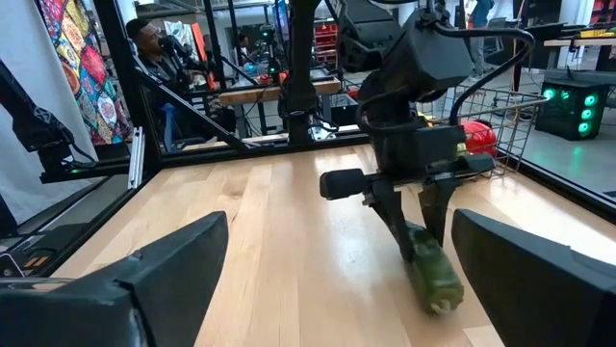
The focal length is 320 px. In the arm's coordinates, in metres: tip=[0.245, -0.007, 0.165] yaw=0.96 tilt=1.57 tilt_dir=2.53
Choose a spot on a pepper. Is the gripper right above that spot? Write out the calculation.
Pepper: pixel (430, 273)
Where the gripper would land: below the picture
Offset right in the picture ~ 0.089 m
Offset up in the picture ~ 0.144 m
Picture right, in the arm's axes = (cos(yaw), sin(yaw)) = (cos(0.96), sin(0.96)) = (0.574, 0.819)
Picture up, in the arm's axes = (-sin(yaw), cos(yaw)) = (-0.819, 0.574)
Move = offset right * picture right + offset up * picture up = 0.089 * (0.574, 0.819) + 0.144 * (-0.819, 0.574) = (-0.067, 0.156) m
Target = tip + move = (0.245, -0.007) + (-0.067, 0.156) = (0.178, 0.149) m
Length of the move = sqrt((-0.067)**2 + 0.156**2) = 0.170 m
Lined up (within 0.02 m)? 0.170 >= 0.02, so no
